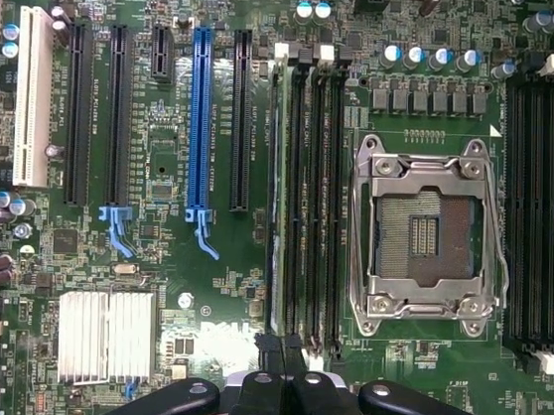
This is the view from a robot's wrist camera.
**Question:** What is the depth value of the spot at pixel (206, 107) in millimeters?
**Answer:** 196

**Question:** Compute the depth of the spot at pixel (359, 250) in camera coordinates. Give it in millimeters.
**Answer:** 203

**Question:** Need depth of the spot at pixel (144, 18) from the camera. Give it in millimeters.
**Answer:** 199

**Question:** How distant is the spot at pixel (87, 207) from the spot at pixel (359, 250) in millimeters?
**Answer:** 141

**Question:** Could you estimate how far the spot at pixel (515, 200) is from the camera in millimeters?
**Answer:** 210

